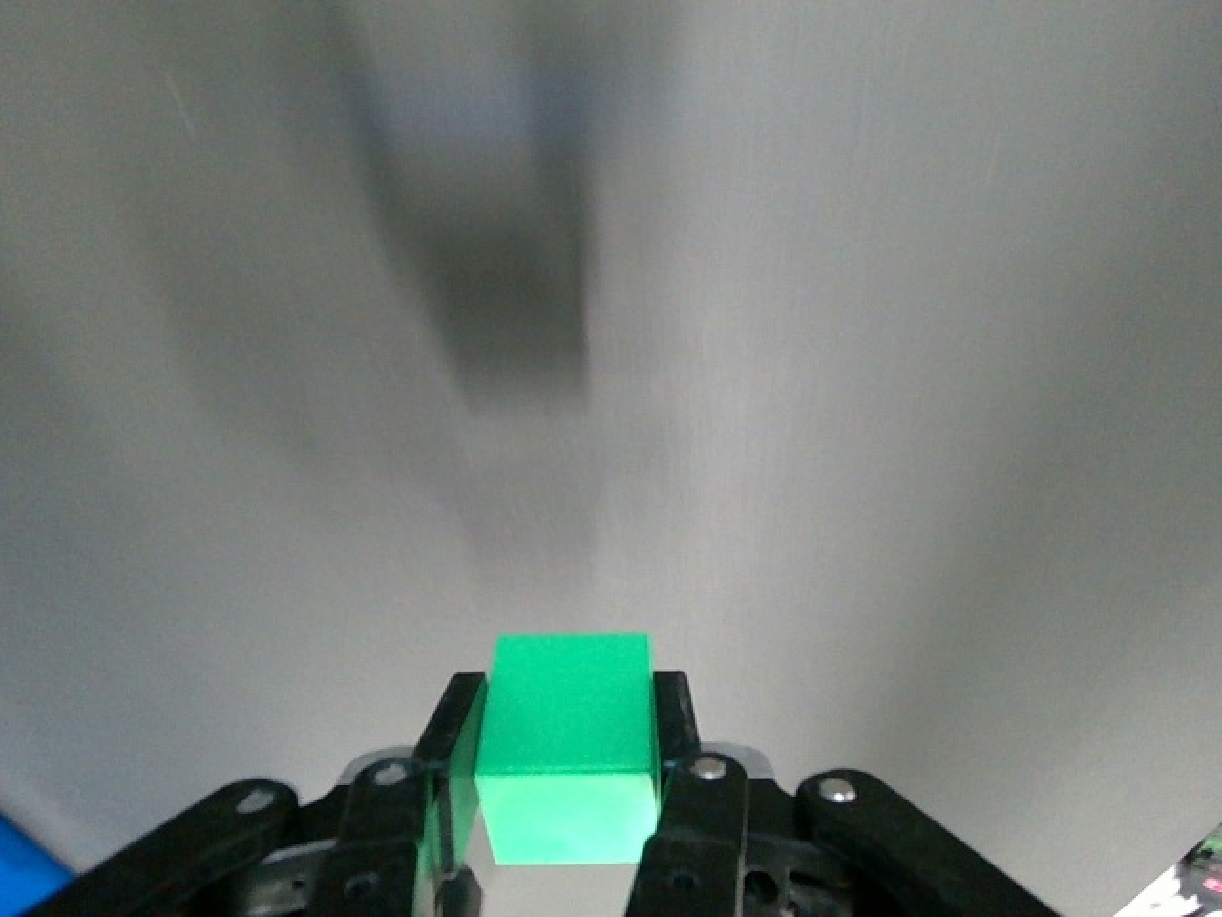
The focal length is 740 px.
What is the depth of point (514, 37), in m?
0.160
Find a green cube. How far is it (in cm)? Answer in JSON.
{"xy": [566, 768], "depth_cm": 13.1}
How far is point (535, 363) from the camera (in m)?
0.210
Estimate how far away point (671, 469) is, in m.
0.234
